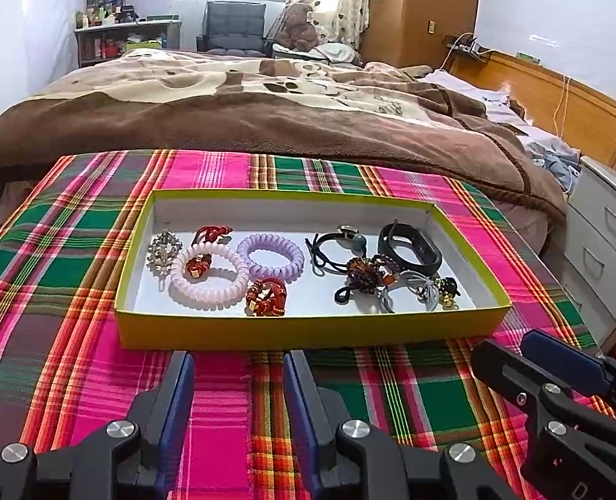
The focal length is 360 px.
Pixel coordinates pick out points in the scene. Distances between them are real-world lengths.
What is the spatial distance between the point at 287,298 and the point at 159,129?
0.60 meters

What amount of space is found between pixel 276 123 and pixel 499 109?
1243 mm

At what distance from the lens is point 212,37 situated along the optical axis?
2342 millimetres

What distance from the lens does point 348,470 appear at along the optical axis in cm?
6.8

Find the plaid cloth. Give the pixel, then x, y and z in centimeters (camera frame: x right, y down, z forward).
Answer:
(222, 443), at (-4.0, 10.0, 16.1)

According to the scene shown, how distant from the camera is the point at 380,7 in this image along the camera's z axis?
86.29 inches

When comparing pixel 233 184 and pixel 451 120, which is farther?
pixel 451 120

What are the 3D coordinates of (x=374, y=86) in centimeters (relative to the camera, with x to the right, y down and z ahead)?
(28.6, -64.6, 131.0)

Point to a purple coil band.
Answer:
(270, 257)

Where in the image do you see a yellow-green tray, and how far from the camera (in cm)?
[304,327], 20.5 cm

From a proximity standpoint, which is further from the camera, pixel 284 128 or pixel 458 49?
pixel 458 49

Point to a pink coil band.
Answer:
[211, 276]

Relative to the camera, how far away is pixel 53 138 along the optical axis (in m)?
0.60

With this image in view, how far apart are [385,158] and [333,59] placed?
2012 millimetres

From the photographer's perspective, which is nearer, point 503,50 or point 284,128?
point 284,128

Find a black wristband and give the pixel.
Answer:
[412,244]

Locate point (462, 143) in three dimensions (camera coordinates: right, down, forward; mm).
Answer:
(450, -301, 926)

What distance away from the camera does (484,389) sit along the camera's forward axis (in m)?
0.22

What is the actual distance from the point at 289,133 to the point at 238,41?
6.871 feet

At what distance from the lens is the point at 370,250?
0.32 meters

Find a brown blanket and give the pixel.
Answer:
[246,112]

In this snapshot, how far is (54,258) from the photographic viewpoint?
0.24 metres

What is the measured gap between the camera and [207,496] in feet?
0.45
